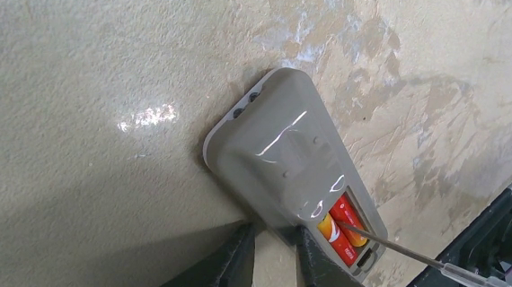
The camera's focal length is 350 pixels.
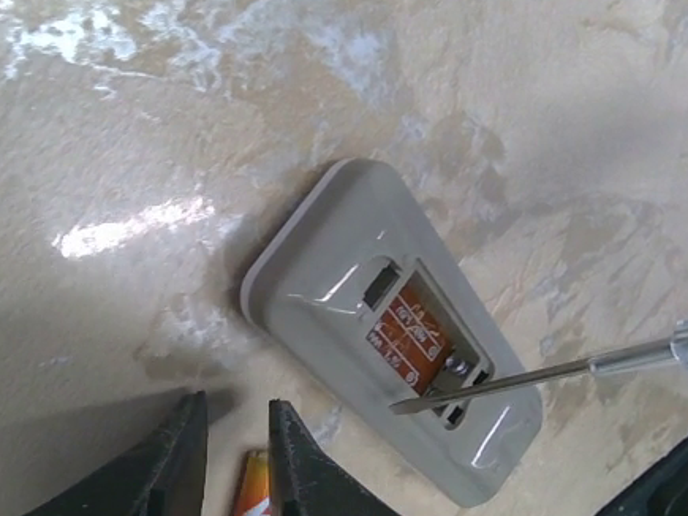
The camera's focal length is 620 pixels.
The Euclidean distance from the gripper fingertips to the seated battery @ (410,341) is 5 cm.
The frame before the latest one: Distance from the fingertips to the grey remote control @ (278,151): 4 cm.
